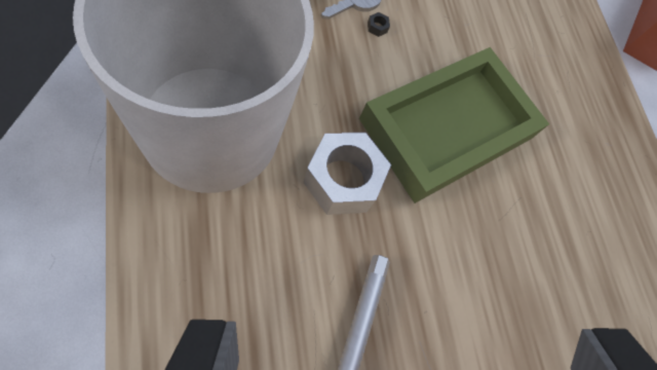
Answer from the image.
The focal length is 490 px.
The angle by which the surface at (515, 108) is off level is 87 degrees.
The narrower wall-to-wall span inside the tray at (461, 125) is 44 mm.
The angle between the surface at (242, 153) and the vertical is 4 degrees.
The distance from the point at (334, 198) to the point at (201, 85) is 99 mm.
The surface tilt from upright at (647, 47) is 0 degrees.
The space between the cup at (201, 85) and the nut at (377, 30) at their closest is 83 mm.
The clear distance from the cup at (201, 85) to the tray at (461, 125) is 46 mm.
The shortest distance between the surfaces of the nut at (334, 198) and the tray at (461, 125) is 10 mm.
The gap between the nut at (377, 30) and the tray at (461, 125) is 45 mm.
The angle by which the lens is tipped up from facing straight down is 24 degrees.
